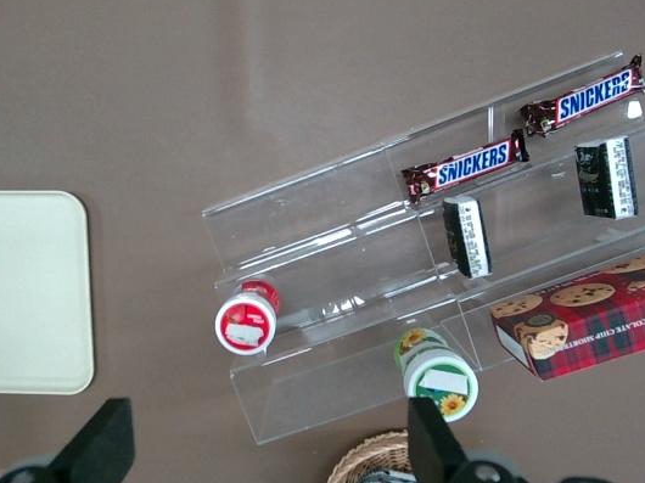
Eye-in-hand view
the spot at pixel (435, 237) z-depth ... 0.582 metres.
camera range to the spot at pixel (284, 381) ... 0.567 metres.
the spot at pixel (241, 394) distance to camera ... 0.501 metres.
